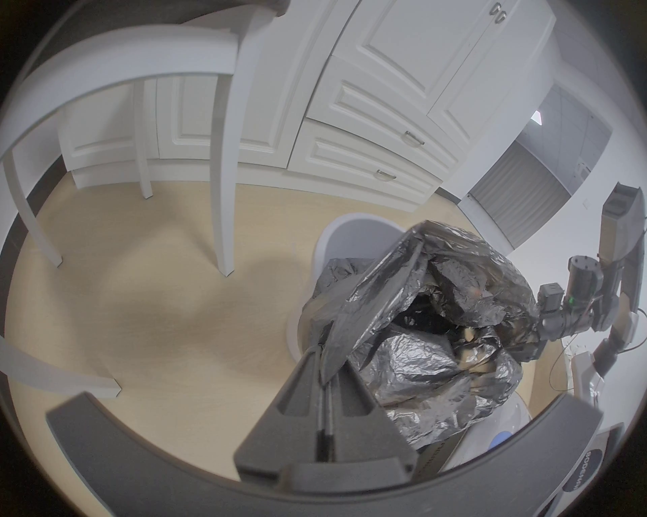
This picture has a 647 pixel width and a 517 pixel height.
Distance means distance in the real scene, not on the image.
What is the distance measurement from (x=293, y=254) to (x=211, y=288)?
0.215m

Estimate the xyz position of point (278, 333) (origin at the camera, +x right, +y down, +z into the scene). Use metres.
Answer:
(-0.090, 0.148, 0.327)

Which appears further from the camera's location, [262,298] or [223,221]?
[262,298]

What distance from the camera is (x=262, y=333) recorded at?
31.5cm

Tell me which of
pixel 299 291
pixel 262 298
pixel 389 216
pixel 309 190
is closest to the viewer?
pixel 262 298

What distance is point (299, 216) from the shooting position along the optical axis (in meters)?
0.553

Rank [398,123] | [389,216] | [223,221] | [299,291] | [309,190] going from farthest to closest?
[389,216]
[309,190]
[398,123]
[299,291]
[223,221]

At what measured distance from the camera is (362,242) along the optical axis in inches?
10.74

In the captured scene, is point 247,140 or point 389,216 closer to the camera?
point 247,140

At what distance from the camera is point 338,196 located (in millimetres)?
722

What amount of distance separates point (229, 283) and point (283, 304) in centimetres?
12.5

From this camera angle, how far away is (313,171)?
0.572m

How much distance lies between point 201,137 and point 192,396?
1.959 feet

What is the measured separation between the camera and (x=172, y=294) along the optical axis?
277 millimetres

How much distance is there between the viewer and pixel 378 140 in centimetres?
51.1

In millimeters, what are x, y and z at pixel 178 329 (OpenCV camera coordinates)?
(-266, 129, 250)

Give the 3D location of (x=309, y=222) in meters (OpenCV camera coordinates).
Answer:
(-0.044, -0.118, 0.555)

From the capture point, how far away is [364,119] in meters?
0.439

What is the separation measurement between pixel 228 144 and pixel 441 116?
75.5 centimetres

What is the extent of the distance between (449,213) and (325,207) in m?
1.473

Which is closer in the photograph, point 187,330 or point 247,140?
point 187,330

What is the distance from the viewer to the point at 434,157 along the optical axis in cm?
61.6

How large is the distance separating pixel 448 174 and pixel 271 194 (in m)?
0.858
